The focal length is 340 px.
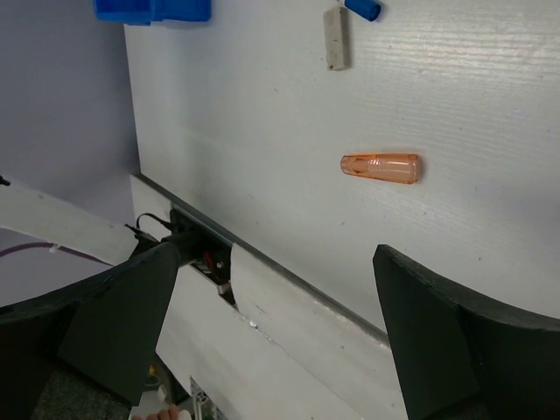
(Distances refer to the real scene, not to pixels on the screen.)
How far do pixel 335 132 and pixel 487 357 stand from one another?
12.68 inches

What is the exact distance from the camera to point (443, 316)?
8.3 cm

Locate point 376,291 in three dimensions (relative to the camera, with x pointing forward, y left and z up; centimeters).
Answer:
(38.7, -10.0, -9.5)

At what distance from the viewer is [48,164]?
0.686m

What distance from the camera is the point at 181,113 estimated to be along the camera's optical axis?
0.587 meters

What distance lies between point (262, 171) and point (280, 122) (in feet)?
0.264

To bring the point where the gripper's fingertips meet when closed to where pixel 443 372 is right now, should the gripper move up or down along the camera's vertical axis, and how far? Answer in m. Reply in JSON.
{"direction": "down", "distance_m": 0.021}

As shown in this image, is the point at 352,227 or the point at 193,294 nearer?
the point at 352,227

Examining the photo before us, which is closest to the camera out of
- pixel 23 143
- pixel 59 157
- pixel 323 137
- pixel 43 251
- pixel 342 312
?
pixel 323 137

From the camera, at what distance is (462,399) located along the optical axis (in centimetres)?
7.5

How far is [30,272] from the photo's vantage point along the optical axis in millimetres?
739

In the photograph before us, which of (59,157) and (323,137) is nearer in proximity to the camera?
(323,137)

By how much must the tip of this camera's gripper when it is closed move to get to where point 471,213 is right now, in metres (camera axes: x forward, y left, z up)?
(0.141, -0.162, 0.014)

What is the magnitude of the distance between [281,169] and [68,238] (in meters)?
0.304

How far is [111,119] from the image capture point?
73.8 cm

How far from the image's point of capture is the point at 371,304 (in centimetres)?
39.7

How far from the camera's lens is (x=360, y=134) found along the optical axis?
347mm

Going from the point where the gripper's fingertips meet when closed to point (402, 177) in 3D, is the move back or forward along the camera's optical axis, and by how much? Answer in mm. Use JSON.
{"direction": "forward", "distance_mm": 165}

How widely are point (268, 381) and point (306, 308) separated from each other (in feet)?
0.777

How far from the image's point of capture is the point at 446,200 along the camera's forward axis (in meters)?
0.302

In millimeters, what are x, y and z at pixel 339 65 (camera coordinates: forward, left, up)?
(332, -51, 138)

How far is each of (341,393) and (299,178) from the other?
30.5 centimetres

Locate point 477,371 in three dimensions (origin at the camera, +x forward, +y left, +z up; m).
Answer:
(0.068, -0.038, -0.033)

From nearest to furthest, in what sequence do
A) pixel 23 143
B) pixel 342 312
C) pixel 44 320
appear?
pixel 44 320
pixel 342 312
pixel 23 143

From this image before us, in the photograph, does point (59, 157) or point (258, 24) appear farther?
point (59, 157)

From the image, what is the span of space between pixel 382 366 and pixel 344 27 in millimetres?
369

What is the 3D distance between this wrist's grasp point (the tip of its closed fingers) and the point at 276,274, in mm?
363
